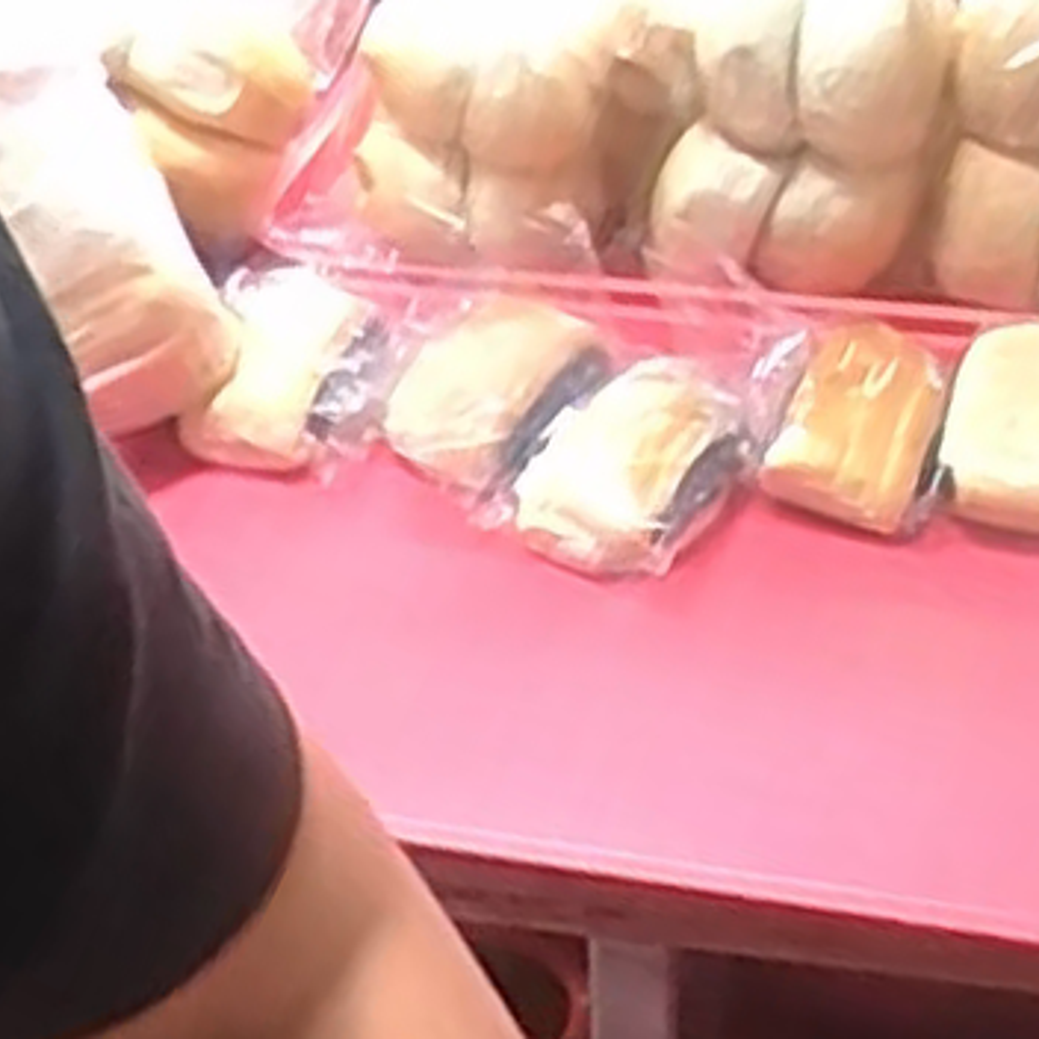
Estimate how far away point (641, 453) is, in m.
0.62
